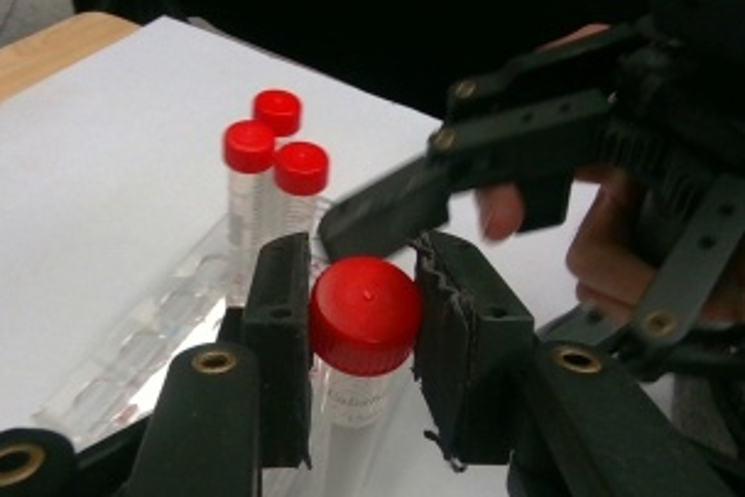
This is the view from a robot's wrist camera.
Not the length, the width: how wide is the red screw cap at pixel x=246, y=135? Round it.
Answer:
0.02m
Estimate the camera's range to the red screw cap at pixel x=246, y=135. Round it.
Answer:
0.20m
